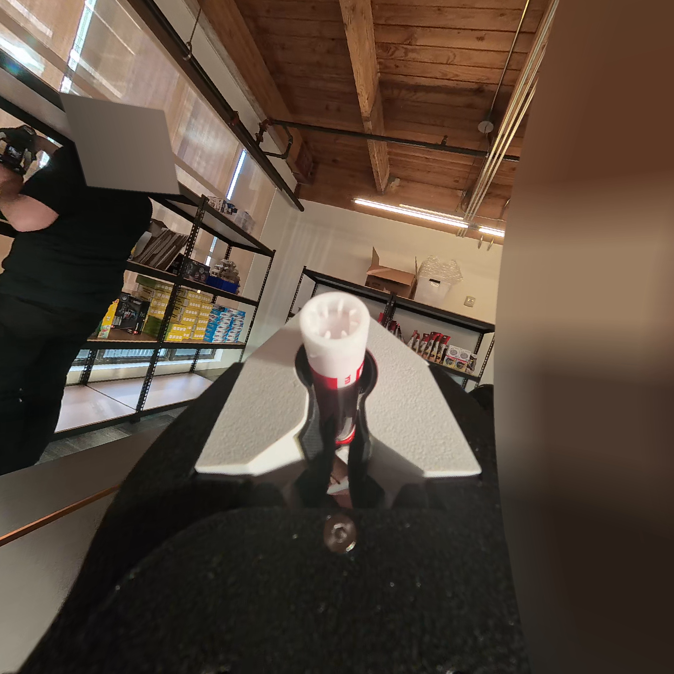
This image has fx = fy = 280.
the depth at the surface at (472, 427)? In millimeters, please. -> 74 millimeters
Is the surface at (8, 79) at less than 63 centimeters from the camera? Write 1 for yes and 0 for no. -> 0
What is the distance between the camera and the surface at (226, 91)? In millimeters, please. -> 2699 millimeters
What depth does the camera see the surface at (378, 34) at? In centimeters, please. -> 223.9 centimeters
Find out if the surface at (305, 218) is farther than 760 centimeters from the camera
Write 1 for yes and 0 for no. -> 0
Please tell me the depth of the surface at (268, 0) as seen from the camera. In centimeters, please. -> 225.8 centimeters
